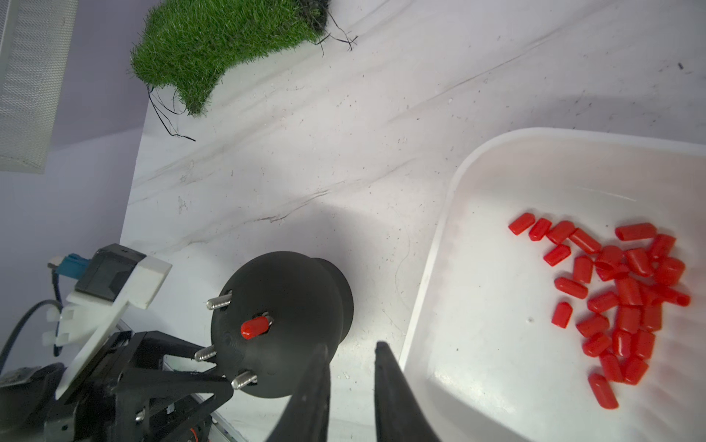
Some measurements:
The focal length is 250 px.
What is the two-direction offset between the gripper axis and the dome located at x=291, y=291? Left by 1.9 inches / down by 2.2 inches
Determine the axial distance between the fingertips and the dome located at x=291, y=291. 3.8 inches
